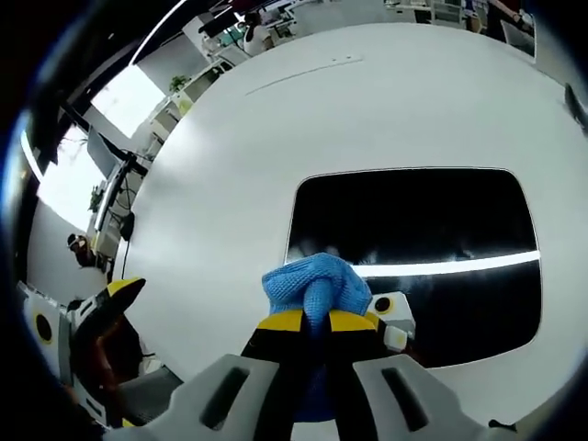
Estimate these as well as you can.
1. Depth check: is the spot at (259, 232) in front of the spot at (397, 375) from the camera's point of view?
No
2. Does the spot at (356, 95) or the spot at (285, 96) sit farther from the camera?
spot at (285, 96)
3. Quick check: how far is the spot at (259, 232) from the spot at (285, 96) (millimeters)?
278
4. Would the spot at (167, 284) be farther from the viewpoint than the spot at (461, 259)?
Yes
